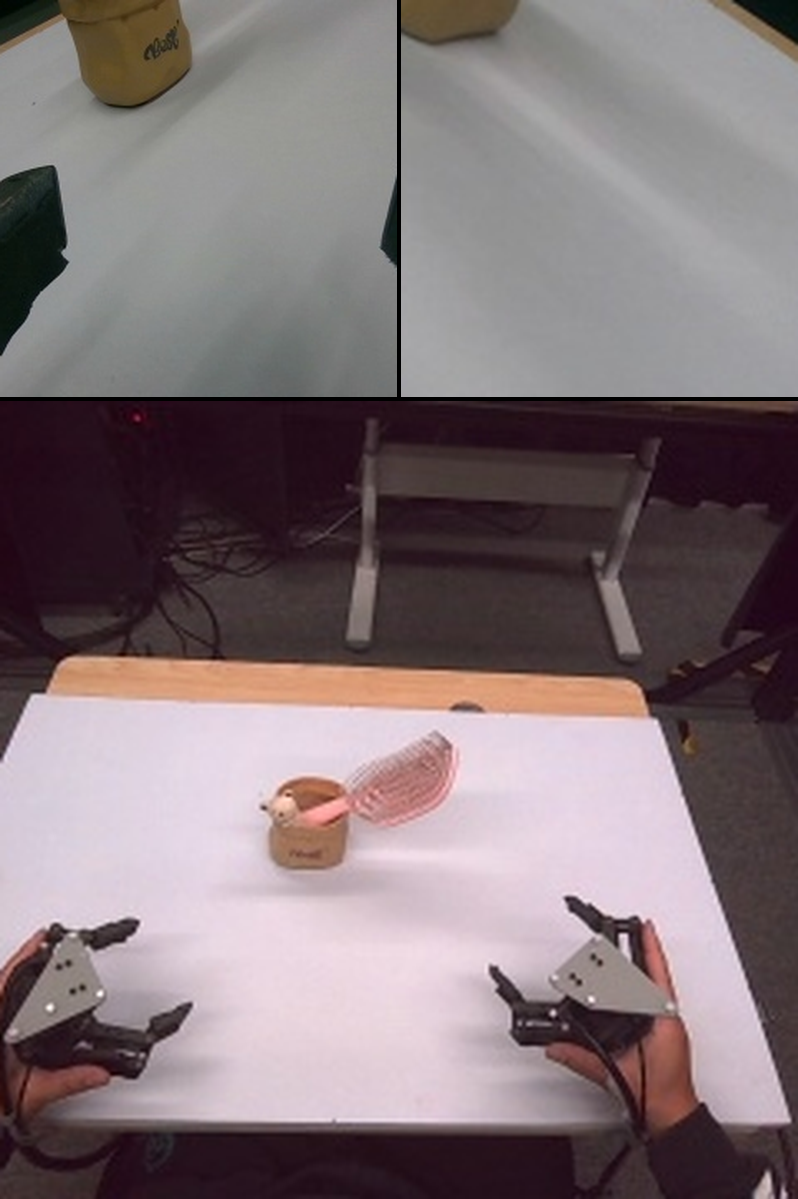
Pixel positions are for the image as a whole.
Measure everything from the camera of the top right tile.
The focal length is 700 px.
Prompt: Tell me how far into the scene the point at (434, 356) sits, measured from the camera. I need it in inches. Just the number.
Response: 6.7

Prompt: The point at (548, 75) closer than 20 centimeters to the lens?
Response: No.

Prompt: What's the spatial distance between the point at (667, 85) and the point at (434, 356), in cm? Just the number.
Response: 21.0

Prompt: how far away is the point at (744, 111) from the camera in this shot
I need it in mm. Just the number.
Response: 353

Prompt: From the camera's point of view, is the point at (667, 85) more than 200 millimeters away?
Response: Yes.

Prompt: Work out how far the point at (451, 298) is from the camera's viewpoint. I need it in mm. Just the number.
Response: 188

